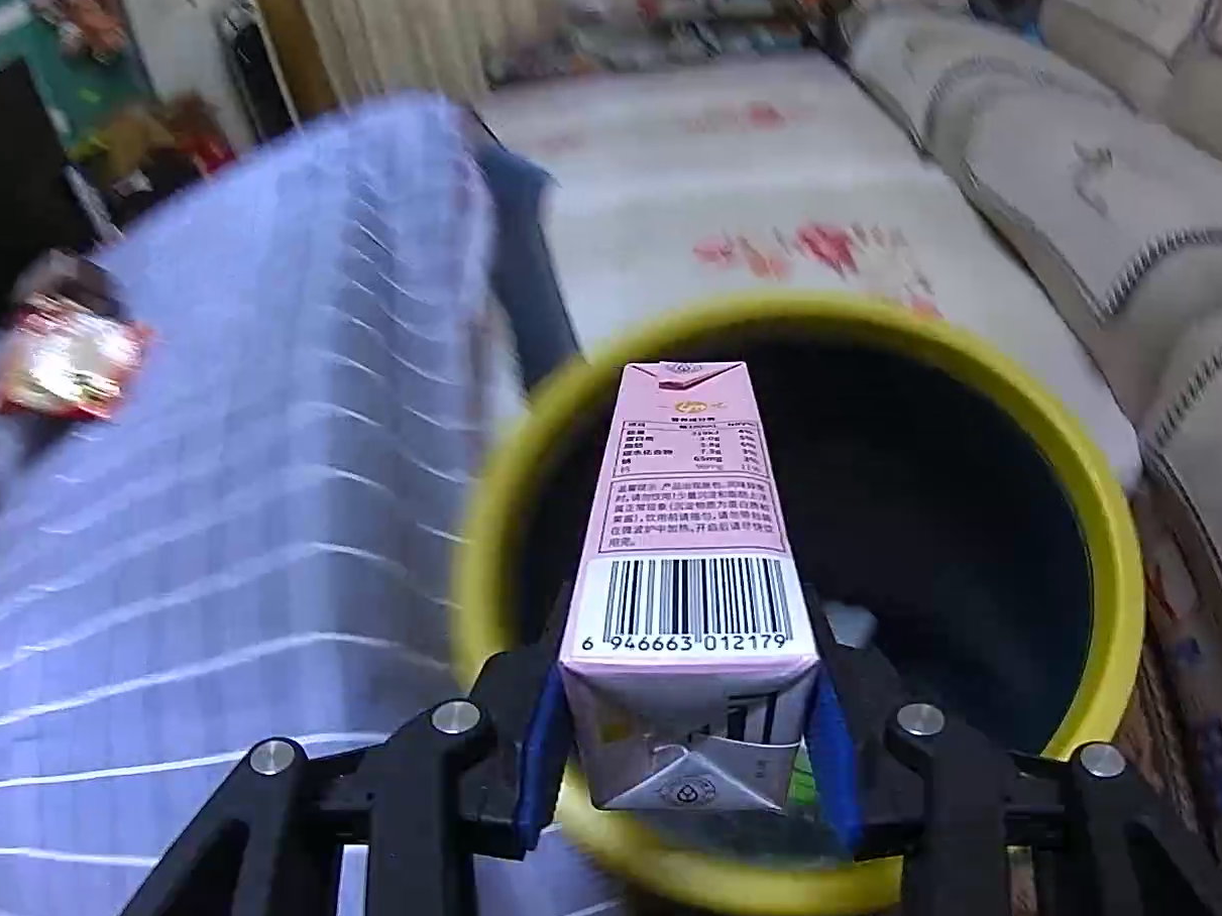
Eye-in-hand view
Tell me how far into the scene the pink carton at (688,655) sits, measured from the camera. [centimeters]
9.0
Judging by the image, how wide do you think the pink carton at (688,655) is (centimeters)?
3.8
